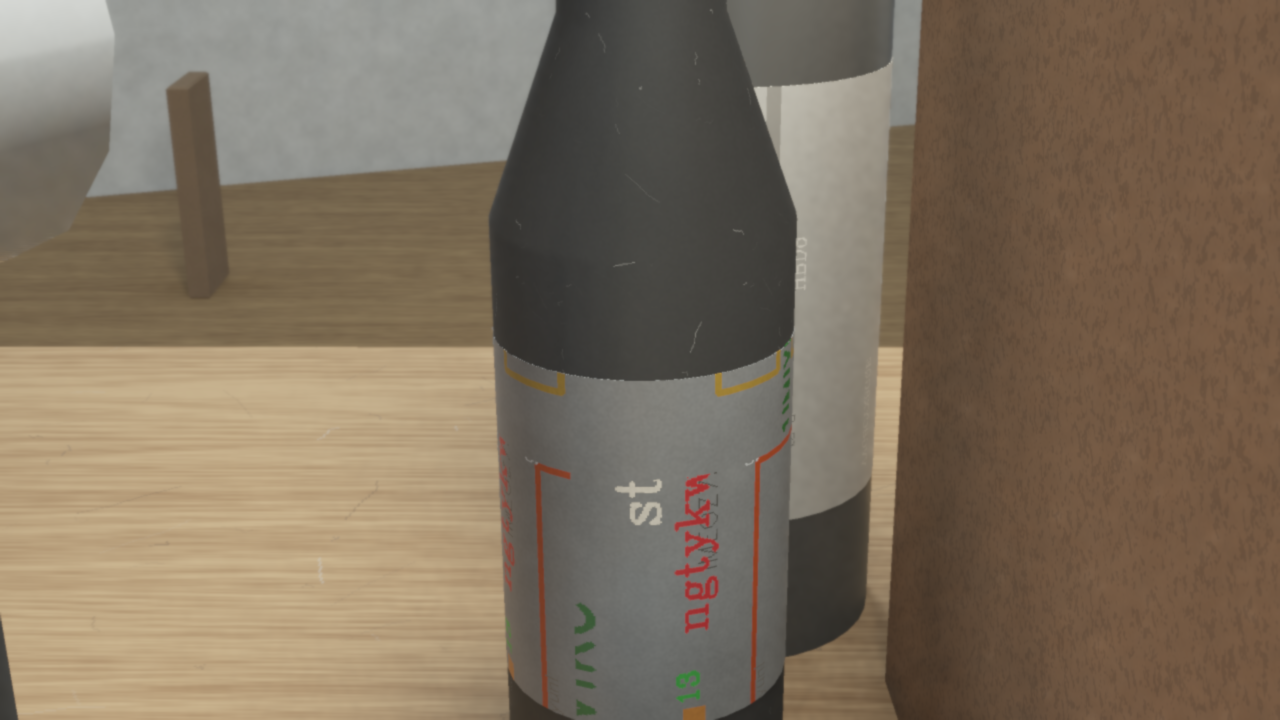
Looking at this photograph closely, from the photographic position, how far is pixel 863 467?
1.405 feet

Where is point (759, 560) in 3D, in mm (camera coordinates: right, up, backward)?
(24, -40, -327)

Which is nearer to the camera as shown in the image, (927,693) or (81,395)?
(927,693)

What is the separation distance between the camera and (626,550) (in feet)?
1.033

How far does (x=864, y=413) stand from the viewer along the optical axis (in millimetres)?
422

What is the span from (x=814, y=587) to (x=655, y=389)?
0.140 metres

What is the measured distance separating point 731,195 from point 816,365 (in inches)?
4.38

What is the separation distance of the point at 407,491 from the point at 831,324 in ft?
0.585

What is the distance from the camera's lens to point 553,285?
0.301m

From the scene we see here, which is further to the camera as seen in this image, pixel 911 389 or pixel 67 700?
pixel 67 700

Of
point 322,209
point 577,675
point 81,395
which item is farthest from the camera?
point 322,209

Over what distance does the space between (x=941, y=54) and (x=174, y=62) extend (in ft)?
11.728

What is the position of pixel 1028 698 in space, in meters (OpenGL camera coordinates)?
(0.067, -0.058, -0.284)

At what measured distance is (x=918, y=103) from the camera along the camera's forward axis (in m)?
0.362

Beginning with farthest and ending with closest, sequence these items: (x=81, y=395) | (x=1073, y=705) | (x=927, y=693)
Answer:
(x=81, y=395), (x=927, y=693), (x=1073, y=705)

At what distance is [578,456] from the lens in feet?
1.019

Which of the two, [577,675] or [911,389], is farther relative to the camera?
[911,389]

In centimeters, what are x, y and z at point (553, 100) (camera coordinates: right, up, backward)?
(-1.6, 4.7, -30.0)

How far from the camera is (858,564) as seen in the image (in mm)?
439

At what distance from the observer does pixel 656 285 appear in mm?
295

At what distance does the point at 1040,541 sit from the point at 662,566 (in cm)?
7.6

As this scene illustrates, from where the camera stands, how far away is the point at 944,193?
0.339 meters

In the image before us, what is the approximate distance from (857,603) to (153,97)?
3512mm
